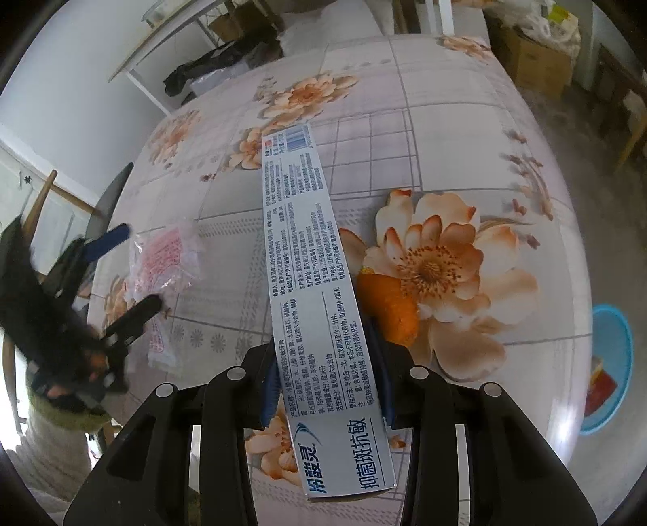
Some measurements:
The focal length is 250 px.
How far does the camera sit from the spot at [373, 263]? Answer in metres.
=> 0.162 m
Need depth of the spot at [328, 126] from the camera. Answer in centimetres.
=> 22.2 cm
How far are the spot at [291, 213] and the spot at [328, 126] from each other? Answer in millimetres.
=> 143 mm
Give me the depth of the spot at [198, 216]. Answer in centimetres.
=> 24.0 cm
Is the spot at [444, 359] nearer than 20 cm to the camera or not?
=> yes
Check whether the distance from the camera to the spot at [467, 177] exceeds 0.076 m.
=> yes
